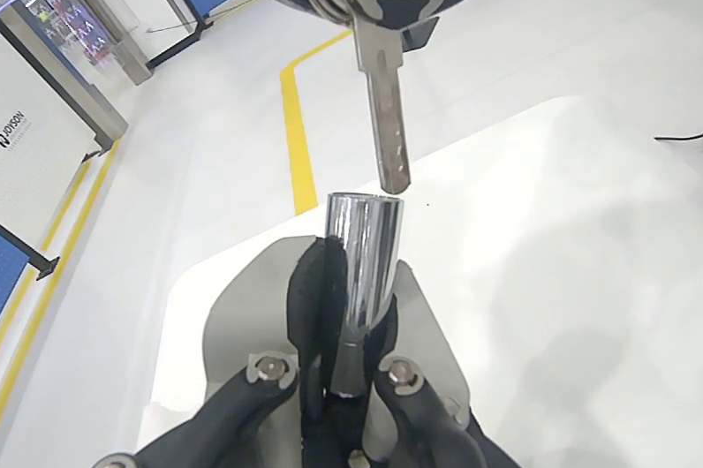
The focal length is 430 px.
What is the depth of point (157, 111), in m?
3.644
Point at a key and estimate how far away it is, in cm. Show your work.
Pixel: (377, 46)
Edges: (376, 24), (401, 191)
Span in the image = √((401 − 376)² + (191 − 24)²) = 169 px
True span ≈ 3.8 cm
Distance from the camera = focal length × true span / span in the image = 430 × 3.8 / 169 = 9.7 cm
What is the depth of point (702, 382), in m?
0.267
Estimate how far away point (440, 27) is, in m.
2.162
